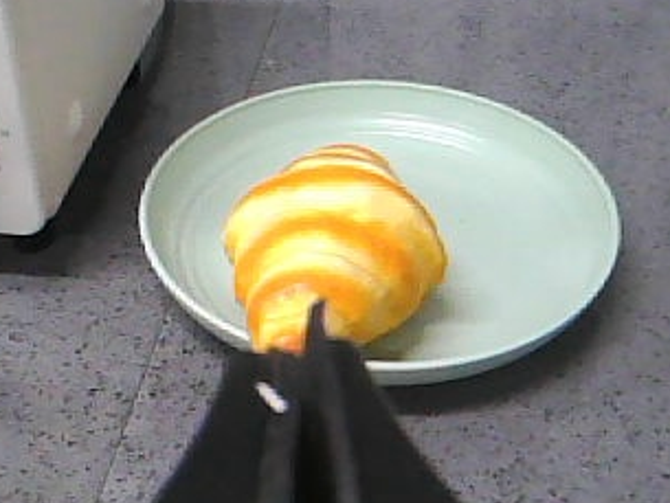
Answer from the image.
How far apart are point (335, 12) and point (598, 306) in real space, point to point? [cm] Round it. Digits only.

28

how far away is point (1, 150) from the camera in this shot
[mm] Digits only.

404

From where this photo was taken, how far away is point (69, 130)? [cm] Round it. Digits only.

44

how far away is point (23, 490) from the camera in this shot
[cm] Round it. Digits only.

37

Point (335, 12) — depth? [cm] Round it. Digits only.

65

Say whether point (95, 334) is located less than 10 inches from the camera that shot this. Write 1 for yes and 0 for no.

0

